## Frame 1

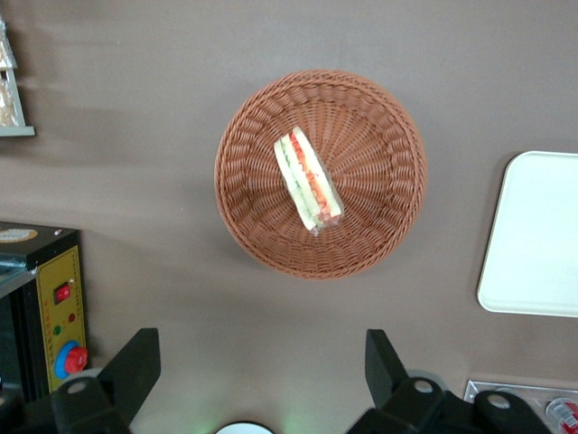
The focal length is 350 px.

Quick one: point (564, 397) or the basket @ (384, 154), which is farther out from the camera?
Point (564, 397).
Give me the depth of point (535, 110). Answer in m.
0.504m.
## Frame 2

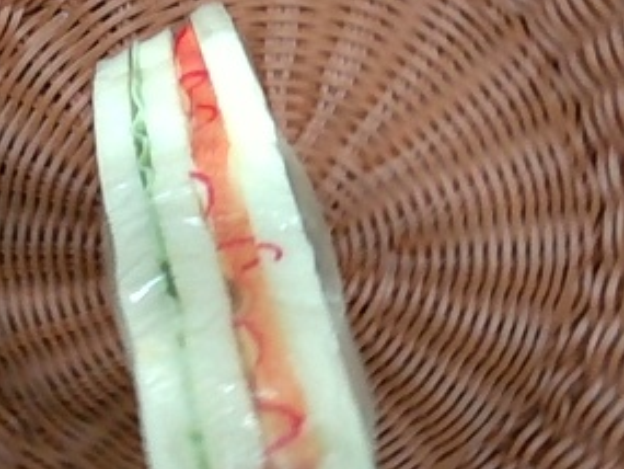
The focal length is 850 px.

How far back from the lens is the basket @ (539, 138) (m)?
0.288m.
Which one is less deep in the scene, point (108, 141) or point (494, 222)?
Point (108, 141).
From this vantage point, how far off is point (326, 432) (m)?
0.187m.
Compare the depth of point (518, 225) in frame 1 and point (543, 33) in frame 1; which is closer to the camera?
Point (543, 33) in frame 1.
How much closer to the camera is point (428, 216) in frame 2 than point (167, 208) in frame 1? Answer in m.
0.274m.
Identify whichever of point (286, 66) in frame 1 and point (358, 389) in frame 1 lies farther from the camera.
Point (358, 389) in frame 1.
